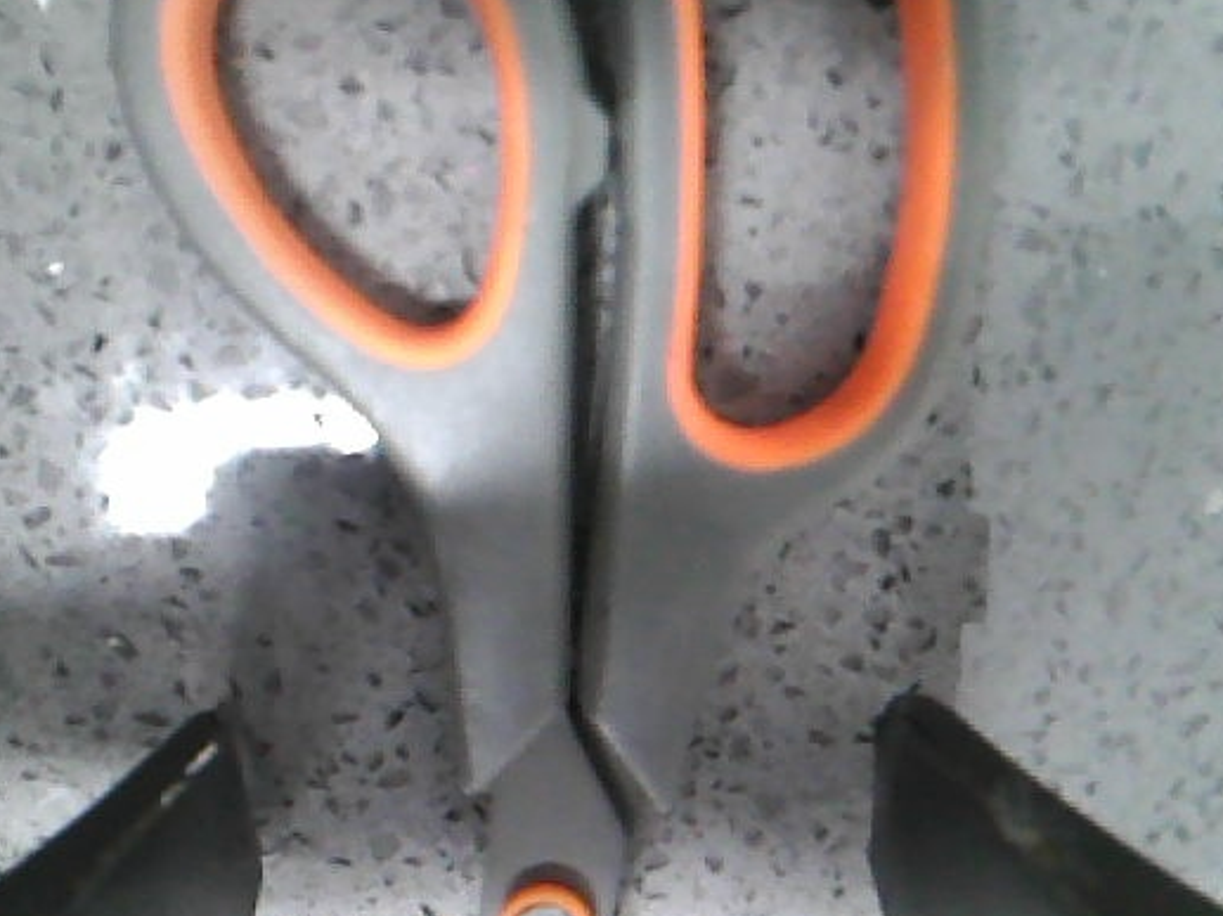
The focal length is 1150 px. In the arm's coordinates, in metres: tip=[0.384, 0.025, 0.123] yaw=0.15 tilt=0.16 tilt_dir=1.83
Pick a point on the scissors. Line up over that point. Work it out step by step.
Scissors: at (597, 514)
Where the gripper would land: (574, 770)
Gap right in the picture ≈ 0.003 m
Gap up in the picture ≈ 0.028 m
Picture right, in the arm's axes = (cos(yaw), sin(yaw)) = (cos(0.15), sin(0.15)) = (0.989, 0.149)
Picture up, in the arm's axes = (-sin(yaw), cos(yaw)) = (-0.149, 0.989)
Move = gap right · picture right + gap up · picture up = 0.003 · (0.989, 0.149) + 0.028 · (-0.149, 0.989) = (-0.001, 0.028) m
Target = tip + move = (0.384, 0.025) + (-0.001, 0.028) = (0.383, 0.053) m
Distance to move = √((-0.001)² + 0.028²) = 0.028 m
Lined up already (within 0.02 m)? 0.028 ≥ 0.02, so no
